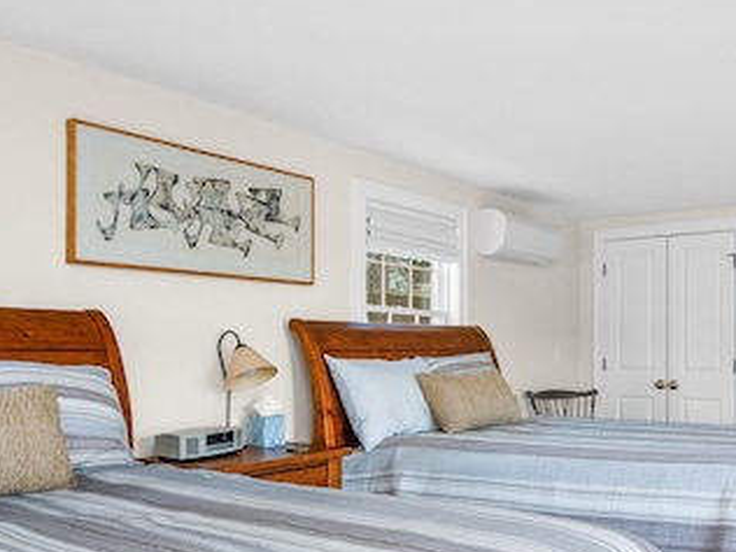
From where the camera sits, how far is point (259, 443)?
138 inches

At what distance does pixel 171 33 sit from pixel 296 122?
1031 millimetres

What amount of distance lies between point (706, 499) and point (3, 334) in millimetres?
2359

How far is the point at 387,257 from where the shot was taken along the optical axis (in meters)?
4.66

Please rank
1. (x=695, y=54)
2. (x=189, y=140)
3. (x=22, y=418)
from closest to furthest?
(x=22, y=418)
(x=695, y=54)
(x=189, y=140)

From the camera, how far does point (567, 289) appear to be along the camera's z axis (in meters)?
6.01

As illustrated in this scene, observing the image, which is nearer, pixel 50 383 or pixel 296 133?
pixel 50 383

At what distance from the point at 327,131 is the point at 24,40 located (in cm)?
136

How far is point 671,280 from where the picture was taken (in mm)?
5677

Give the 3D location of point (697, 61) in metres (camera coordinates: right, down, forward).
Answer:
(1.20, -0.78, 2.82)

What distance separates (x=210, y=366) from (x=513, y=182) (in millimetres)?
2280

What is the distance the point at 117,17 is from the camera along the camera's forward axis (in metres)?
2.81

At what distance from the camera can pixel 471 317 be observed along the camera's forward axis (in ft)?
16.5

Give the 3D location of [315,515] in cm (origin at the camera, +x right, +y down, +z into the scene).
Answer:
(-11, 53, 177)

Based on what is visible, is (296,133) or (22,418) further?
(296,133)

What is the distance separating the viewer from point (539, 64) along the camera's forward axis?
2.96 meters

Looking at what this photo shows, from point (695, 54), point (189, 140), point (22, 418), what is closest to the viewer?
point (22, 418)

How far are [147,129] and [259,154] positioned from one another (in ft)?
1.84

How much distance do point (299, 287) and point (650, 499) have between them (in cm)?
204

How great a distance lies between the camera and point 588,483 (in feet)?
9.01

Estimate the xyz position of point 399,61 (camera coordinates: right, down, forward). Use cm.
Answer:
(13, -78, 303)

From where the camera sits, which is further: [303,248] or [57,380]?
[303,248]

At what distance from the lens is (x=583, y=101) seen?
10.9 feet
